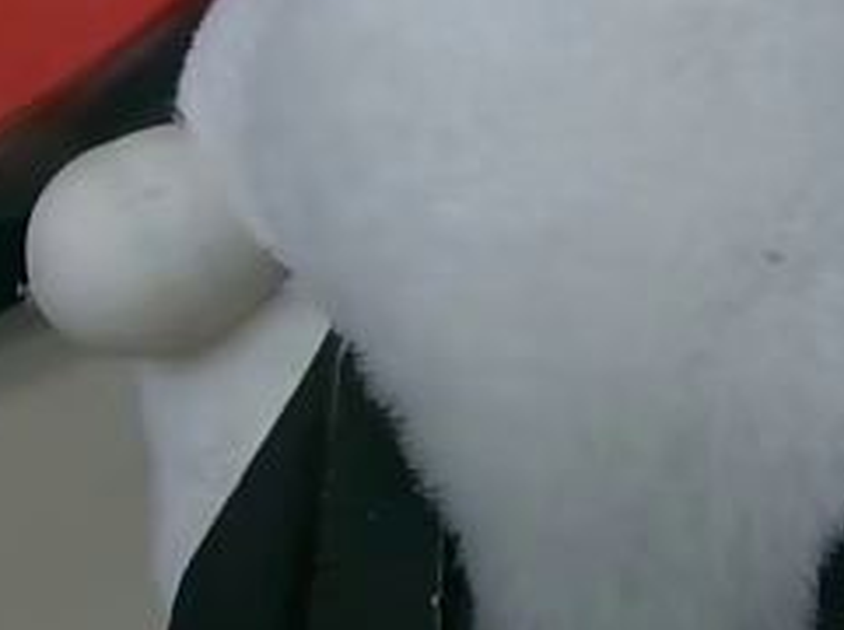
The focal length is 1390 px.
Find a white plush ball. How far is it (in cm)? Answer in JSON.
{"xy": [148, 267], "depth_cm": 9.3}
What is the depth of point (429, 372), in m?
0.068
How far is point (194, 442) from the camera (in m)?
0.103
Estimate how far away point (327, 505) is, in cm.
6.7
